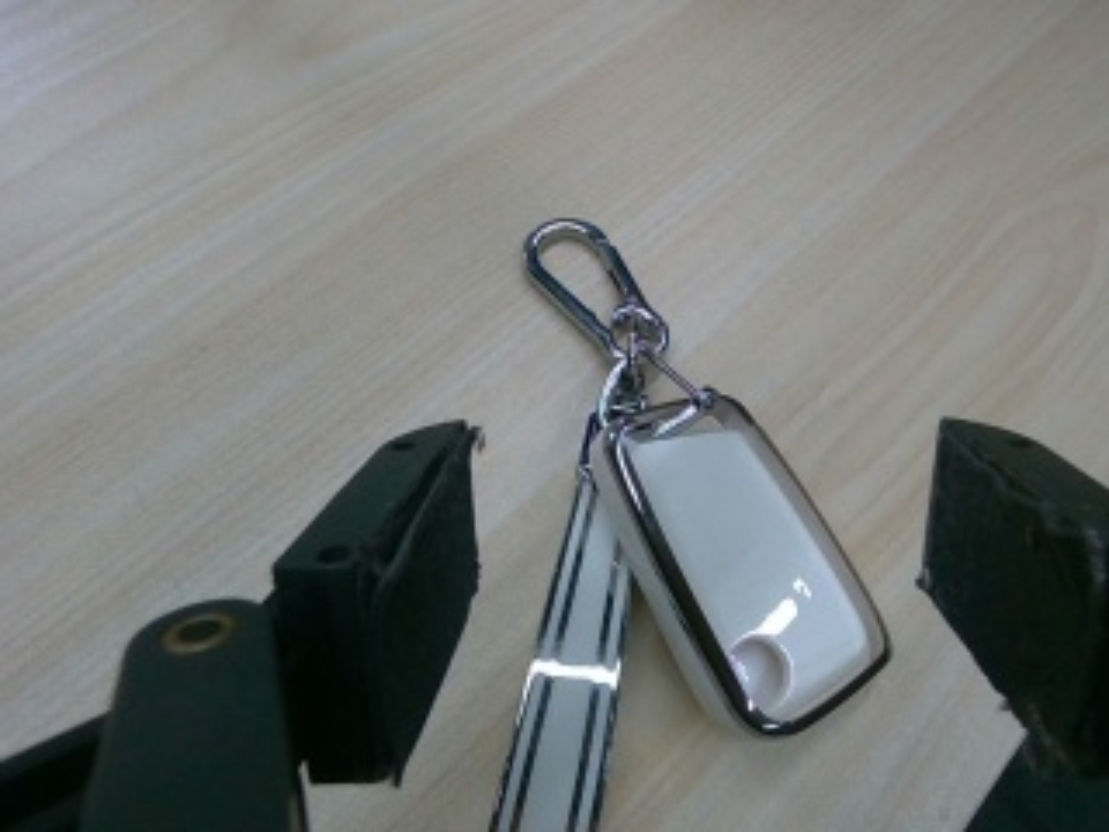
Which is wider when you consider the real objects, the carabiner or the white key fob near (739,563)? The white key fob
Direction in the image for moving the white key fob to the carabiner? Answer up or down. Up
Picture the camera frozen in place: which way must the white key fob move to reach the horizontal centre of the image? Left
